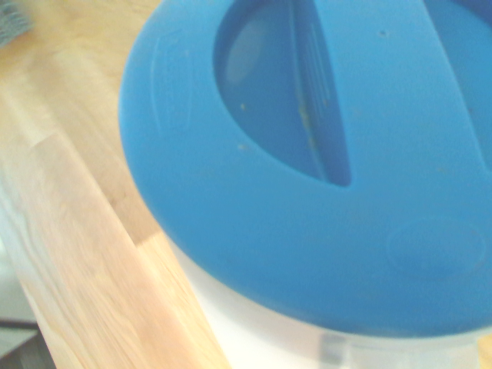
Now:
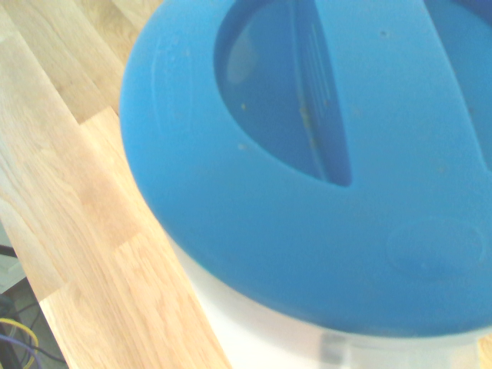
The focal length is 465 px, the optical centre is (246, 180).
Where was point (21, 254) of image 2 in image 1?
out of view
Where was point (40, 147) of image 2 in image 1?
[91, 279]
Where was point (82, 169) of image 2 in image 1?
[140, 309]
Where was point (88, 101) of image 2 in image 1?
[142, 225]
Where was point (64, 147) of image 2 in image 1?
[118, 281]
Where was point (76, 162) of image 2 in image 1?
[133, 300]
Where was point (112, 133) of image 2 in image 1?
[171, 265]
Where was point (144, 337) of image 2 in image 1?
out of view
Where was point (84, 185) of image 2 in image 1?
[144, 330]
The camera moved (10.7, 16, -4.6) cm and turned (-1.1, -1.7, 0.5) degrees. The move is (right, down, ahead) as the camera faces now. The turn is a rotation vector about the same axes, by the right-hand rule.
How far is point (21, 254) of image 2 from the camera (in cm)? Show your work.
Same point in image 1: out of view, so can't triangulate
Estimated depth ~ 58.2 cm
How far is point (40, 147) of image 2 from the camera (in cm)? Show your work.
Same point in image 1: (91, 279)
Lens distortion: small
Without the rotation = (91, 279) rotated by (1.1, 1.7, -0.5) degrees = (108, 270)
Parallax in y = 270 - 147 = 123 px
Pixels from centre = 270 - 180 = 90 px
Depth = (focal length * move down - pixels from centre * move ahead) / parallax = (465 * 16 - 90 * (-4.6)) / 123 = (7440 - (-414)) / 123 = 7854 / 123 = 63.9 cm
